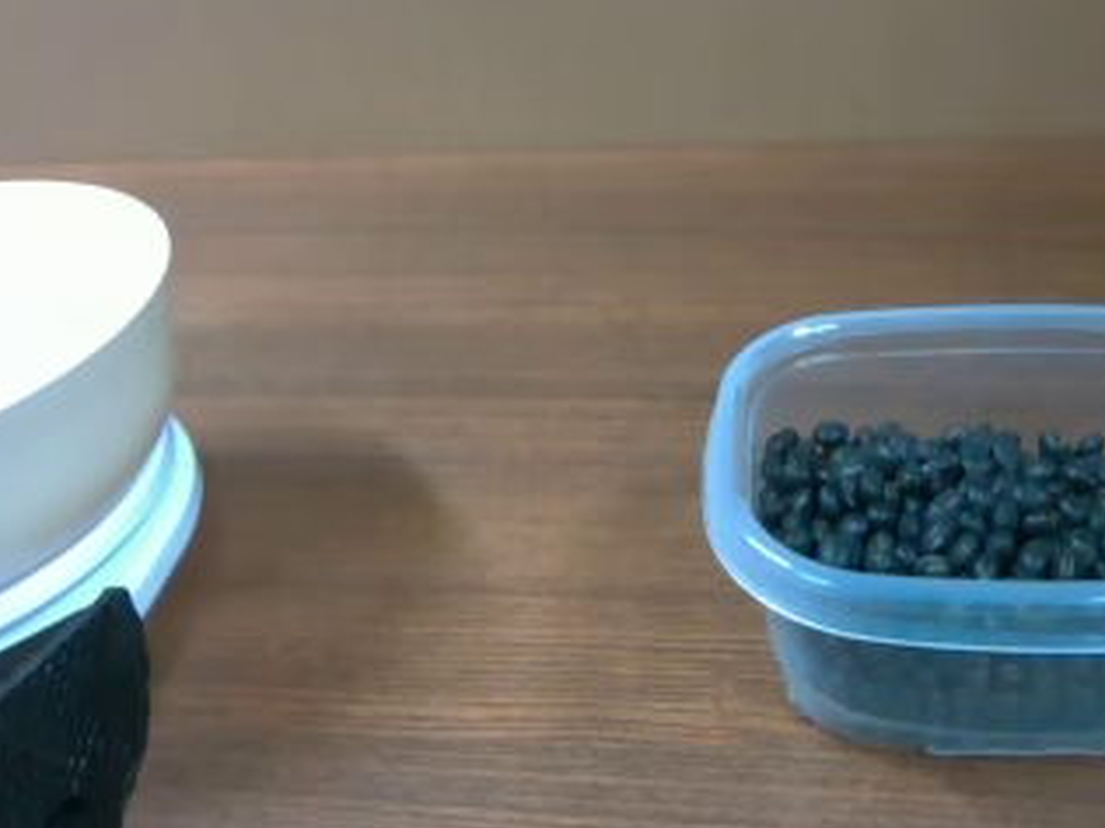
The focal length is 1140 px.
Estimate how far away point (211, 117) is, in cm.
64.2
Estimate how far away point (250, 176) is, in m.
0.625
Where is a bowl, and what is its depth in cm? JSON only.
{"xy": [931, 662], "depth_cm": 26.2}
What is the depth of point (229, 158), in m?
0.650
